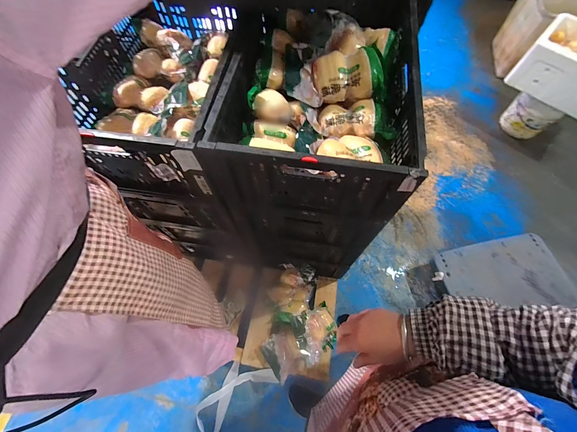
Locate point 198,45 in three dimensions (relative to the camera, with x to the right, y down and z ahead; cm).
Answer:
(-27.8, -52.6, 80.7)

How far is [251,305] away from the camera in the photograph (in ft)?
3.770

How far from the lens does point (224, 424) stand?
1075mm

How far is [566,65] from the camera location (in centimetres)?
131.7

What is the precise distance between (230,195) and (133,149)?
211mm

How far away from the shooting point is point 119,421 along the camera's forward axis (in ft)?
3.483

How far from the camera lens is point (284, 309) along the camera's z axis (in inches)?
42.32

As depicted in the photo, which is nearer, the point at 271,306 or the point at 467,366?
the point at 467,366

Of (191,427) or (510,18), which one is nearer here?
(191,427)

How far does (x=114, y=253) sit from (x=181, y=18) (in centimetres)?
83.1

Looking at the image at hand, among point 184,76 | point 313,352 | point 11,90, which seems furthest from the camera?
point 313,352

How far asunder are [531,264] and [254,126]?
4.658 feet

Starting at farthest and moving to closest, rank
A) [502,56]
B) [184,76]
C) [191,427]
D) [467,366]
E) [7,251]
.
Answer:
[502,56] > [191,427] > [184,76] > [467,366] > [7,251]

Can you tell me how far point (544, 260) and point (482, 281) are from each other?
309 mm

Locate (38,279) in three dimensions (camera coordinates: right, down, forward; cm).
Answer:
(-25.3, 6.5, 26.6)

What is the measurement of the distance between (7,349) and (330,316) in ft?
3.292

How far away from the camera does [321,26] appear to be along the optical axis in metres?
0.637

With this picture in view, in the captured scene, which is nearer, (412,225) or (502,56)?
(412,225)

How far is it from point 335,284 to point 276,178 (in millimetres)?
824

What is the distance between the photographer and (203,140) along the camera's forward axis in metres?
0.465

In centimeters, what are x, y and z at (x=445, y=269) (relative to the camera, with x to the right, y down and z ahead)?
(71.0, 24.2, 119.1)

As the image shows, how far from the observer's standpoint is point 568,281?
1.172m

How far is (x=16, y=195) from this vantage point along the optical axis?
0.208 metres
